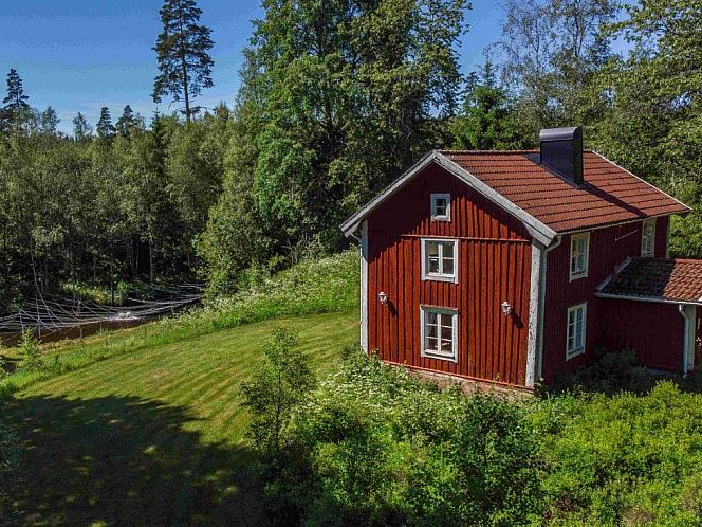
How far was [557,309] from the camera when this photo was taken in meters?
15.1

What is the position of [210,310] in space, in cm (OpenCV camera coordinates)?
(-717, 241, 2898)

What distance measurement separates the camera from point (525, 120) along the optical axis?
36.1 m

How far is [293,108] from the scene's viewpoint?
33005mm

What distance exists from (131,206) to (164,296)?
26.4ft

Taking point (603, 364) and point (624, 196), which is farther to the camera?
point (624, 196)

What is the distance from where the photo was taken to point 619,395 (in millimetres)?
13811

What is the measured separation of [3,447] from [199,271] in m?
33.1

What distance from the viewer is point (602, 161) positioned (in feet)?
72.3

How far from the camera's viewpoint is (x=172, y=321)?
28.5 metres

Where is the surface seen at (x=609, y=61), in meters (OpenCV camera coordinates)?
(12.48, -9.73, 27.72)

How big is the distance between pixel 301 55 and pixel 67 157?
24.7 meters

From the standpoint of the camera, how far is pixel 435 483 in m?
10.4

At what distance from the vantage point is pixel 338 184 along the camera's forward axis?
3515 cm

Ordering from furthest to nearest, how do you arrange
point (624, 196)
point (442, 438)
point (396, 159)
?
1. point (396, 159)
2. point (624, 196)
3. point (442, 438)

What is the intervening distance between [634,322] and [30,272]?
1842 inches

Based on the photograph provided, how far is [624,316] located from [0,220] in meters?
45.3

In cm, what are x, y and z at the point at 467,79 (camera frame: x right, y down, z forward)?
(693, -1089, 3392)

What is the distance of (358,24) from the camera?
106ft

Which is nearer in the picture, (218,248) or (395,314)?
(395,314)

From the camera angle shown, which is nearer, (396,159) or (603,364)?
(603,364)

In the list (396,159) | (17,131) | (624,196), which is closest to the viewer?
(624,196)

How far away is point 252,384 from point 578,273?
9.56m
